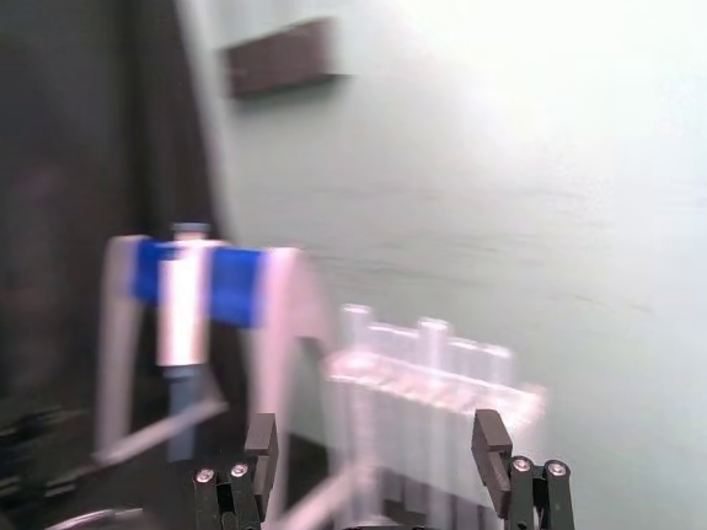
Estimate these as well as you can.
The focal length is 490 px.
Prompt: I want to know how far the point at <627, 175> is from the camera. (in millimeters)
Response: 582 mm

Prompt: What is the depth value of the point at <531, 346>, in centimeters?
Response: 71 cm

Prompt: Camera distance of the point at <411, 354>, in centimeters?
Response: 36 cm

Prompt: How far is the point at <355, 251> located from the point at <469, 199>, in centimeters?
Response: 23 cm

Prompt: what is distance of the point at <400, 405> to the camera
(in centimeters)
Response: 38 cm

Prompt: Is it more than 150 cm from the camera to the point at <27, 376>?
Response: no

